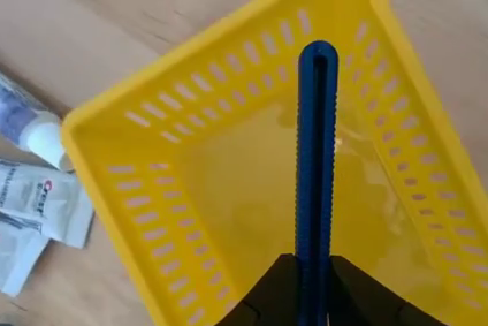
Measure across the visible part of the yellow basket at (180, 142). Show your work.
Real size ~ 11.2 cm
Opposite edges: (147, 303), (458, 143)
Size in pixels = sqrt((458 - 147)**2 + (303 - 143)**2) = 350 px
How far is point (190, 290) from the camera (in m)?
0.146
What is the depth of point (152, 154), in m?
0.164
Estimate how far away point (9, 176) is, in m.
0.178
